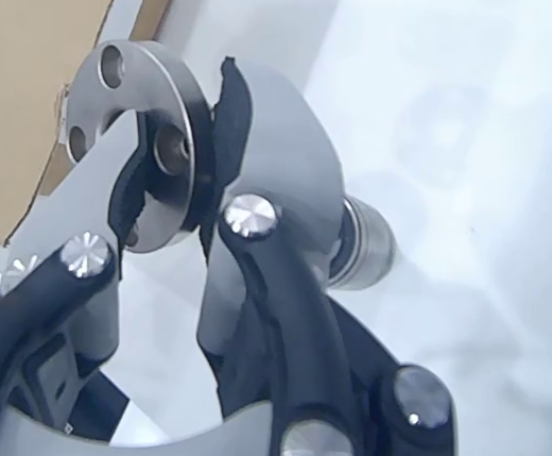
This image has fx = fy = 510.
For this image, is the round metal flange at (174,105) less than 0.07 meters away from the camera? No
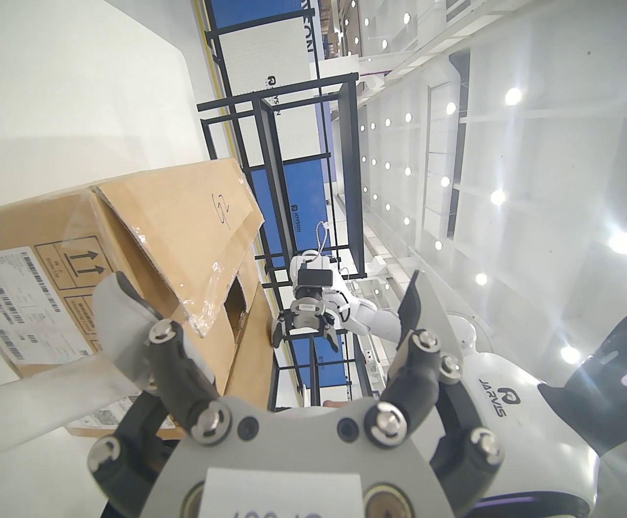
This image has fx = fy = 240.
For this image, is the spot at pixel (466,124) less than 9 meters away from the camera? Yes
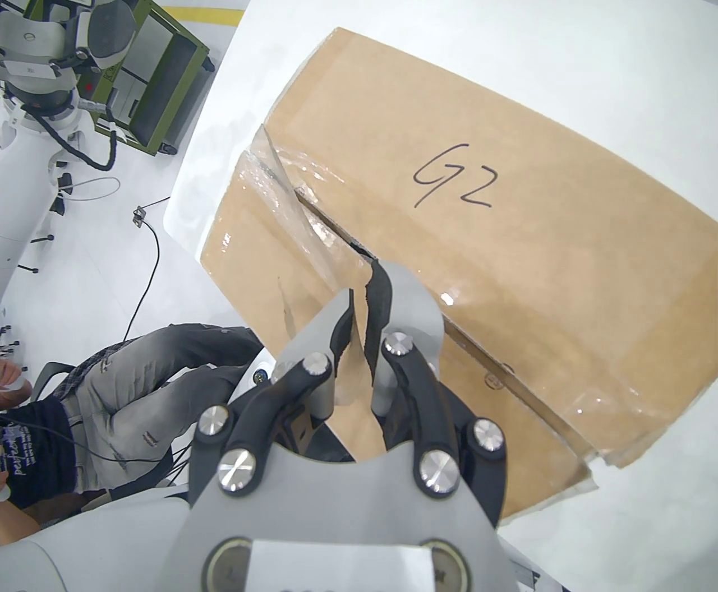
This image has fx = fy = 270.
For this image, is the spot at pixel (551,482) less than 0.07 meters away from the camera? No
